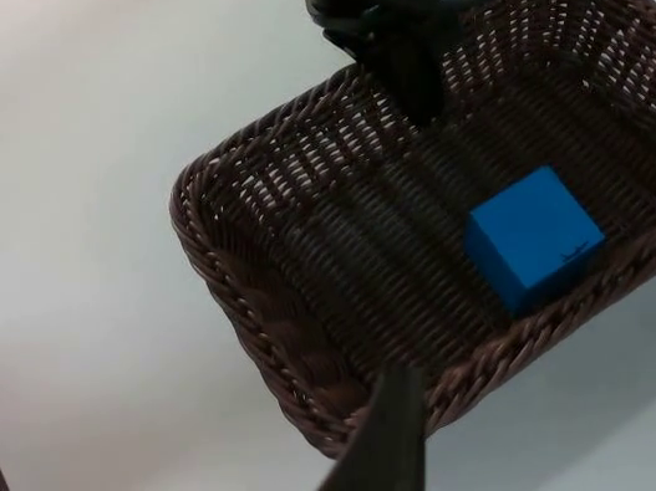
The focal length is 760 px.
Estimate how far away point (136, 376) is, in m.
0.422
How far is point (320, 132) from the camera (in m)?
0.434
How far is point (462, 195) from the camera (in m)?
0.453
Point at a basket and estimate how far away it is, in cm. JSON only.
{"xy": [319, 224], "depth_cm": 45.0}
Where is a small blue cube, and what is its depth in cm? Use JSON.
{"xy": [532, 239], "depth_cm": 37.7}
